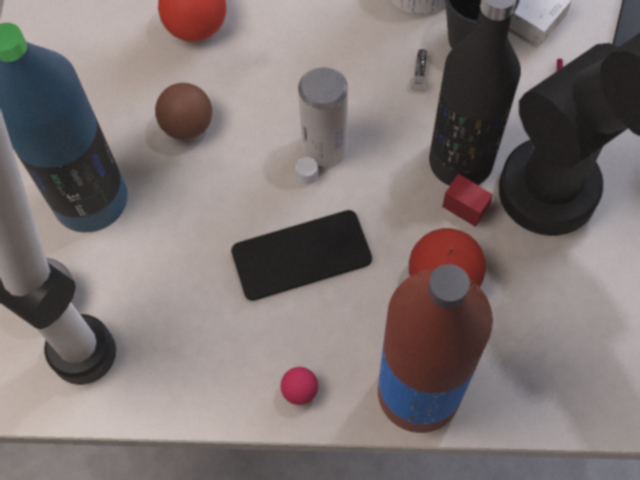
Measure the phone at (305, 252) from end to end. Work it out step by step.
True size ≈ 14.6 cm
Opposite edges: (238, 273), (364, 235)
Apparent size = √((364 − 238)² + (273 − 235)²) = 132 px
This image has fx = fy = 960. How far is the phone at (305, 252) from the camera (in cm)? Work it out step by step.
Distance from the camera = focal length × true size ÷ apparent size = 960 × 14.6 ÷ 132 = 106.2 cm
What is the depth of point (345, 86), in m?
1.015
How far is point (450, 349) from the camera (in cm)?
77.1
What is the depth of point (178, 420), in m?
1.007
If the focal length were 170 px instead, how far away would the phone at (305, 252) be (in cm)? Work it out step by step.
Distance from the camera = focal length × true size ÷ apparent size = 170 × 14.6 ÷ 132 = 18.8 cm
